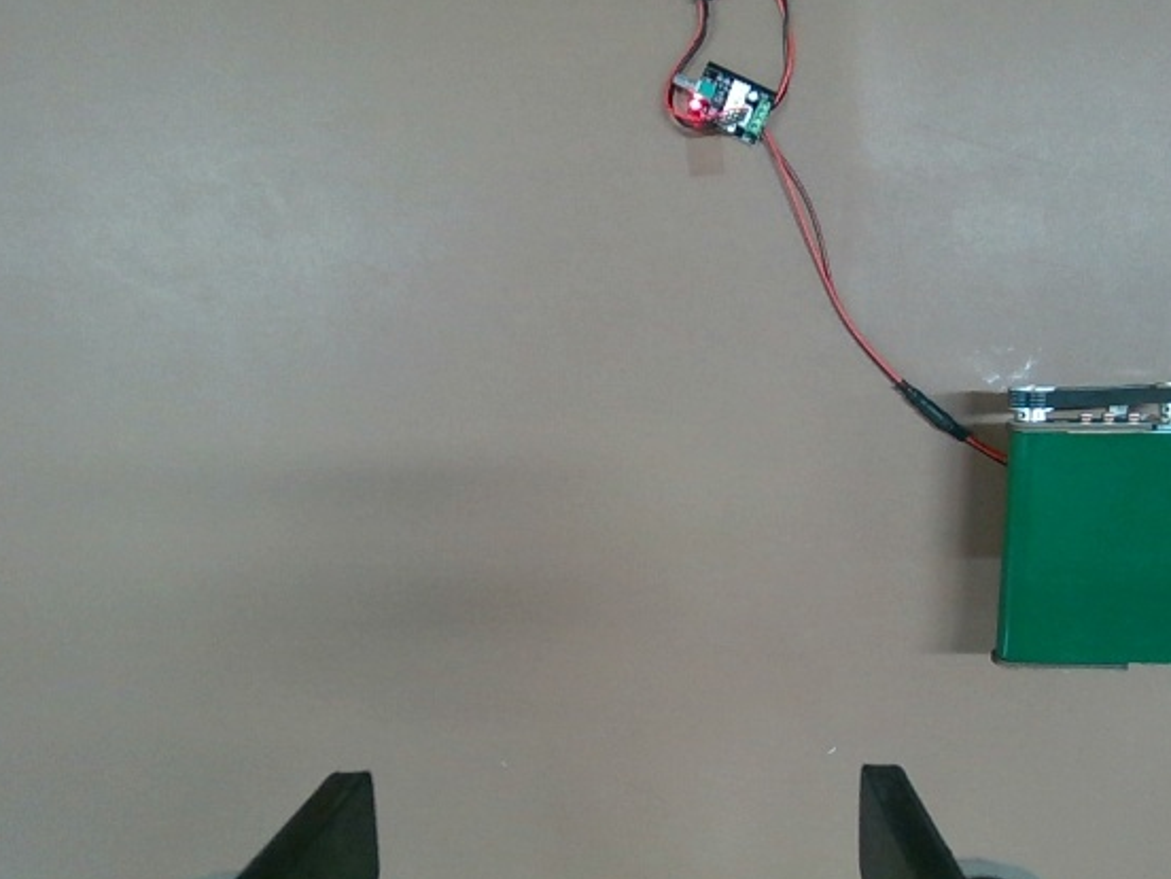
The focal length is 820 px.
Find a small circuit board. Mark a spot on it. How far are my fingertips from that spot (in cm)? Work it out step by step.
Where the fingertips would meet: pixel (623, 787), depth ≈ 16.4 cm
Small circuit board: pixel (732, 105), depth ≈ 52.4 cm
Forward = object depth − fingertip depth = 52.4 − 16.4 = 36.0 cm
Right of the fingertips ≈ 4.7 cm
Down from the fingertips ≈ -30.0 cm
Distance = √(forward² + right² + down²) = √(36.0² + 4.7² + (-30.0)²) = 47.1 cm
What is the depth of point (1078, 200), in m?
0.534
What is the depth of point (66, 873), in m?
0.672
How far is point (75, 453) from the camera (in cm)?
60.4
